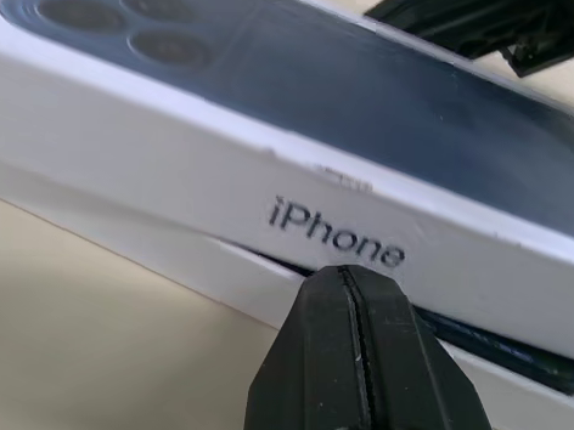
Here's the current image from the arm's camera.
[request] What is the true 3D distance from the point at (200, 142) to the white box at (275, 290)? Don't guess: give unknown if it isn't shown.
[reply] 3.8 centimetres
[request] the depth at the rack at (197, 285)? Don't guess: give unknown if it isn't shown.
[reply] unknown
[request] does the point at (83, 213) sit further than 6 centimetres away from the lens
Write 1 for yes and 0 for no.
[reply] 1
